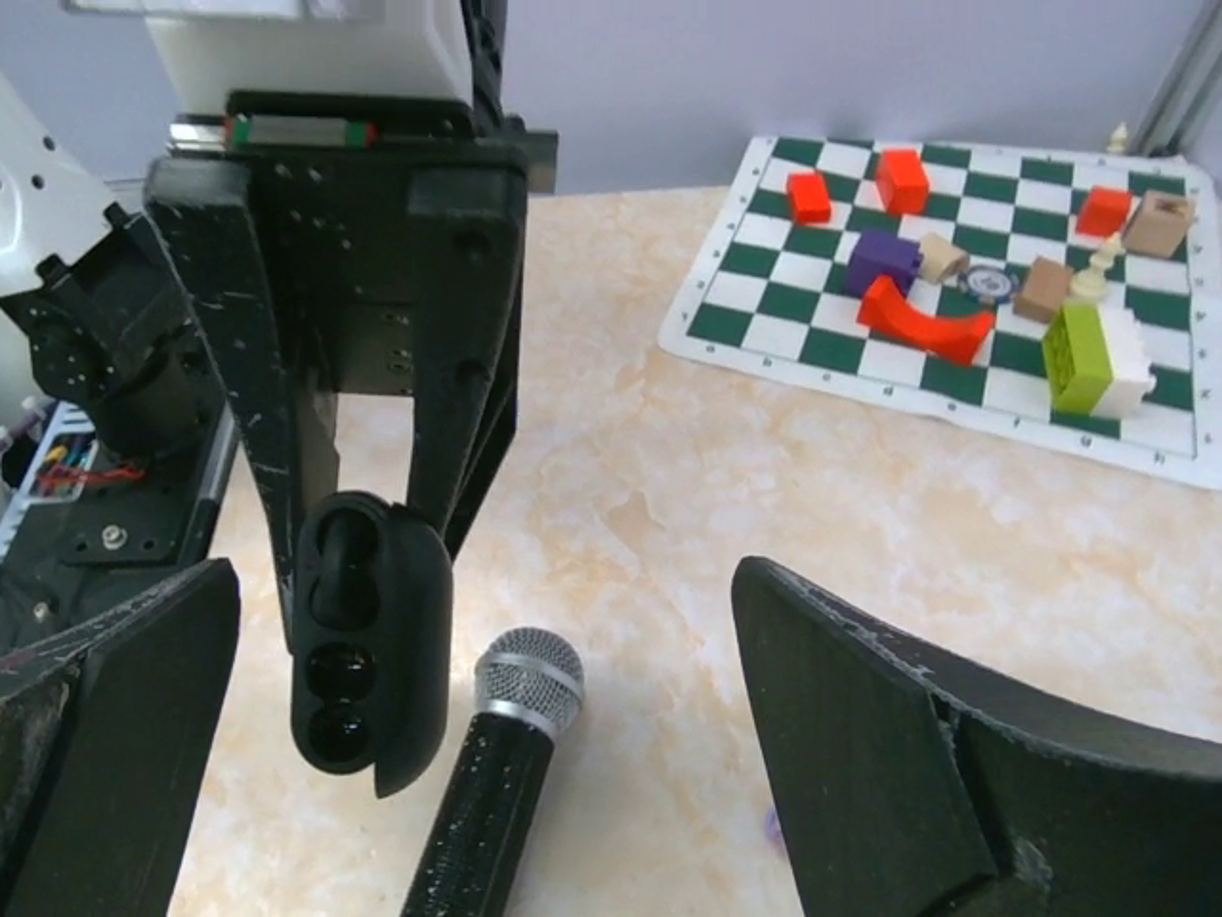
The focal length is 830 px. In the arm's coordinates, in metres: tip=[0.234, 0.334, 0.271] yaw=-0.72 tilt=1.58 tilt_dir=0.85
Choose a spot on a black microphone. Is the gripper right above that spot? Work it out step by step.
Black microphone: pixel (501, 767)
Spot straight below the gripper: (518, 916)
Error right in the picture: about -0.006 m
Error up in the picture: about 0.048 m
Picture right, in the arm's axes = (cos(yaw), sin(yaw)) = (cos(-0.72), sin(-0.72)) = (0.752, -0.659)
Picture up, in the arm's axes = (-sin(yaw), cos(yaw)) = (0.659, 0.752)
Move = error right * picture right + error up * picture up = -0.006 * (0.752, -0.659) + 0.048 * (0.659, 0.752) = (0.027, 0.040) m
Target = tip + move = (0.234, 0.334) + (0.027, 0.040) = (0.261, 0.374) m
Length of the move = sqrt(0.027^2 + 0.040^2) = 0.048 m
Lined up (within 0.02 m)? 0.048 >= 0.02, so no
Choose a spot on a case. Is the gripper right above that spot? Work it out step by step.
Case: pixel (369, 640)
Spot straight below the gripper: (518, 916)
Error right in the picture: about -0.028 m
Error up in the picture: about 0.010 m
Picture right, in the arm's axes = (cos(yaw), sin(yaw)) = (cos(-0.72), sin(-0.72)) = (0.752, -0.659)
Picture up, in the arm's axes = (-sin(yaw), cos(yaw)) = (0.659, 0.752)
Move = error right * picture right + error up * picture up = -0.028 * (0.752, -0.659) + 0.010 * (0.659, 0.752) = (-0.014, 0.026) m
Target = tip + move = (0.234, 0.334) + (-0.014, 0.026) = (0.220, 0.360) m
Length of the move = sqrt((-0.014)^2 + 0.026^2) = 0.030 m
Lined up (within 0.02 m)? 0.030 >= 0.02, so no
